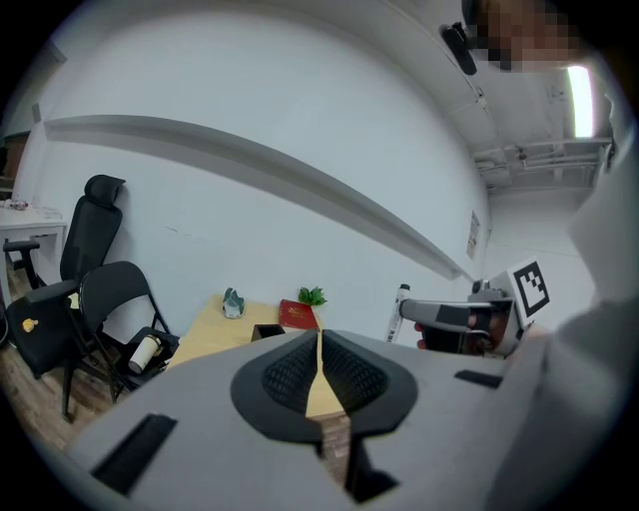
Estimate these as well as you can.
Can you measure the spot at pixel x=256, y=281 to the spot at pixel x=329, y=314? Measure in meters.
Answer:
0.530m
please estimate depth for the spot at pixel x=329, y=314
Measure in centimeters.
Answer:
98.3cm
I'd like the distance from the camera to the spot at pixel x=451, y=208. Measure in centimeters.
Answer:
113.7cm
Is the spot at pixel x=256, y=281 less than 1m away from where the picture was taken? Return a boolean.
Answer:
true
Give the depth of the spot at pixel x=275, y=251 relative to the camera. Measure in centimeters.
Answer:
79.9cm
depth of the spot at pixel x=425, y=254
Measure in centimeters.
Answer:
126.2cm
